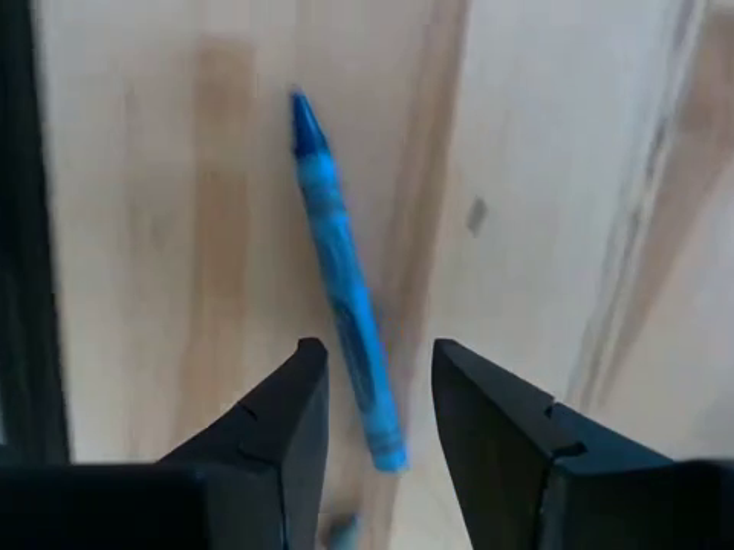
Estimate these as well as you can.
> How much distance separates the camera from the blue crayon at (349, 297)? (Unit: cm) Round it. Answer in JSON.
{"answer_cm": 12}
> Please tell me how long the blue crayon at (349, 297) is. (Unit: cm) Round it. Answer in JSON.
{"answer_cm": 10}
